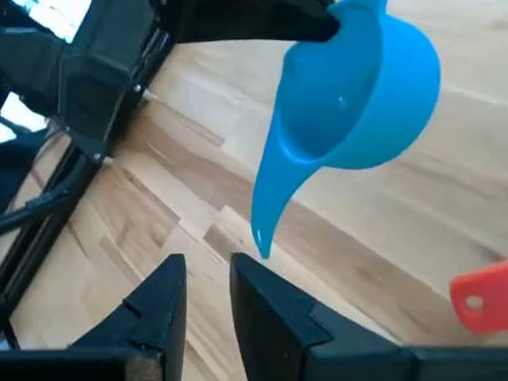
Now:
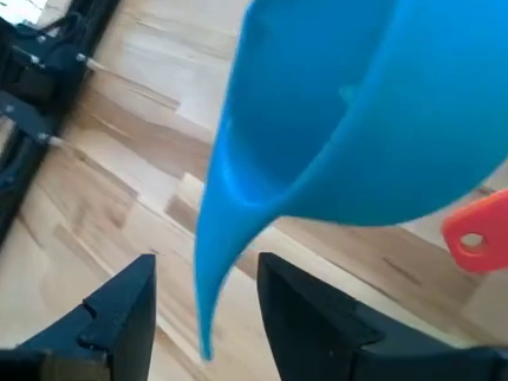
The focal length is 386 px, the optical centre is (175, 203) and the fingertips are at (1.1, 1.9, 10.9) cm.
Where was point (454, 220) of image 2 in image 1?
[460, 282]
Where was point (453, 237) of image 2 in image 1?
[458, 296]
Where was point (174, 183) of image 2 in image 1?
[213, 213]
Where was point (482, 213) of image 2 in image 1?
[485, 280]
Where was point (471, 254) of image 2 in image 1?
[472, 314]
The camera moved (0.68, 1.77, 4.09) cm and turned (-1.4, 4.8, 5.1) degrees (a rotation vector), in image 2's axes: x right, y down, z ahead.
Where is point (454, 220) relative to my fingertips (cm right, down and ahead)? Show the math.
In image 1: (460, 282)
Lens distortion: small
Corrected for the turn = (460, 282) rotated by (1.4, -4.8, -5.1) degrees = (417, 245)
Parallax in x = 417 - 454 = -37 px
Pixels from centre = 417 - 175 = 242 px
Depth = (focal length * move right - pixels from centre * move ahead) / parallax = (386 * 0.68 - 242 * 4.09) / (-37) = (262.48 - 989.78) / (-37) = -727.3 / (-37) = 19.7 cm
Right of the camera ~ 14.4 cm
Down from the camera ~ 0.9 cm
From the fingertips = (right, down, depth) - fingertips = (14.4, 0.9, 19.7) - (1.1, 1.9, 10.9) = (13.3, -1.0, 8.8) cm
Is that point where the fingertips would close? no
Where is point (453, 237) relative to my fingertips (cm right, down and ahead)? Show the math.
In image 1: (458, 296)
Lens distortion: small
Corrected for the turn = (458, 296) rotated by (1.4, -4.8, -5.1) degrees = (416, 259)
Parallax in x = 416 - 453 = -37 px
Pixels from centre = 416 - 175 = 241 px
Depth = (focal length * move right - pixels from centre * move ahead) / parallax = (386 * 0.68 - 241 * 4.09) / (-37) = (262.48 - 985.69) / (-37) = -723.21 / (-37) = 19.5 cm
Right of the camera ~ 14.2 cm
Down from the camera ~ 1.7 cm
From the fingertips = (right, down, depth) - fingertips = (14.2, 1.7, 19.5) - (1.1, 1.9, 10.9) = (13.1, -0.2, 8.6) cm
Is that point where the fingertips would close? no
